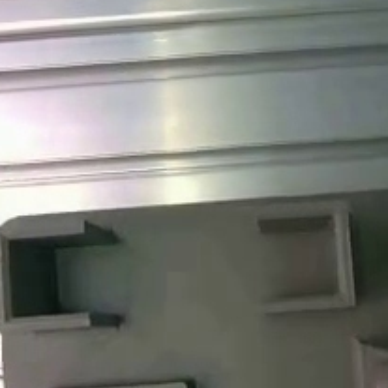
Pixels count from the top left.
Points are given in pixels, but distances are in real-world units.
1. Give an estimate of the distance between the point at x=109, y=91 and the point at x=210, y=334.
Roughly 11.0 cm in a straight line.
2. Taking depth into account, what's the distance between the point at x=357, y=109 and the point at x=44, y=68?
I'd say 13.2 cm.
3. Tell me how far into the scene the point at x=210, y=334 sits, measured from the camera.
About 29.6 cm from the camera.
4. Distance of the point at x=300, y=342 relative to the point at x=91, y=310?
Roughly 8.5 cm.
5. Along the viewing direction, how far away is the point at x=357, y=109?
I'd say 31.0 cm.
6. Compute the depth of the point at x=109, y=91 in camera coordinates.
Somewhere near 32.6 cm.
